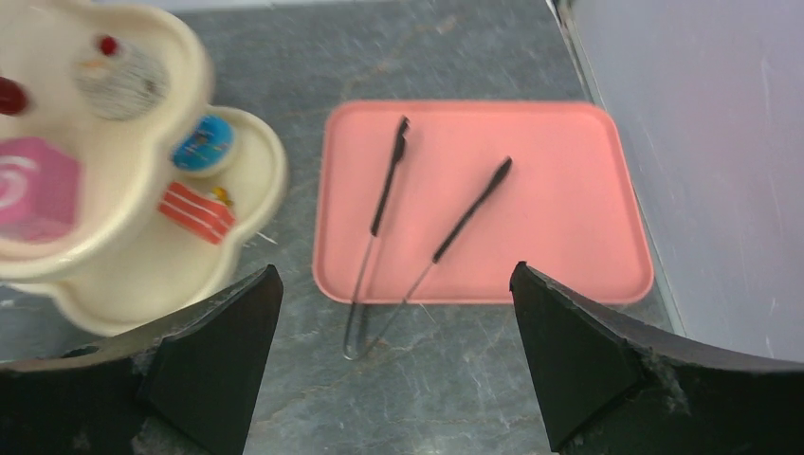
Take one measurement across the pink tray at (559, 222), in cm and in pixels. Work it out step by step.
True size ~ 30.9 cm
Edge pixels: (319, 201), (635, 202)
Apparent size = sqrt((635 - 319)**2 + (202 - 201)**2) = 316 px
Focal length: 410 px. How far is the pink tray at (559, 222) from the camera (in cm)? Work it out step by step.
Distance = focal length * true size / apparent size = 410 * 30.9 / 316 = 40.1 cm
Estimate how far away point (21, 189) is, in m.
0.232
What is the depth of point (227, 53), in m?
0.490
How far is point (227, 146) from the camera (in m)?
0.405
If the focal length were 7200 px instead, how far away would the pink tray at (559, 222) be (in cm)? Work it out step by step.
Distance = focal length * true size / apparent size = 7200 * 30.9 / 316 = 704.1 cm
